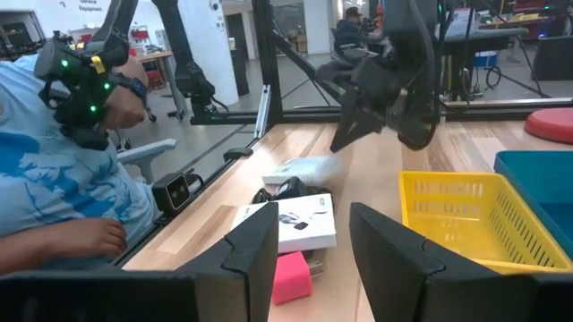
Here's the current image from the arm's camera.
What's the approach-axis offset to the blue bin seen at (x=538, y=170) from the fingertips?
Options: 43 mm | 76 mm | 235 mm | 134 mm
235 mm
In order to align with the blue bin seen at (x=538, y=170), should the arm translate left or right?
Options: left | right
right
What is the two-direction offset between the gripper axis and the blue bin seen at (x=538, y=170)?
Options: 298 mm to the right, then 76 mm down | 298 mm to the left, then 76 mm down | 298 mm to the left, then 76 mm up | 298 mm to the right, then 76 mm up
298 mm to the right, then 76 mm down
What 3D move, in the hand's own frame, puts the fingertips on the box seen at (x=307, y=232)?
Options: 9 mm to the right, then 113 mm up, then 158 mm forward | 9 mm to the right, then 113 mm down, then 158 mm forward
9 mm to the right, then 113 mm down, then 158 mm forward
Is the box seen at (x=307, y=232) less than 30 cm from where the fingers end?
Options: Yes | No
Yes
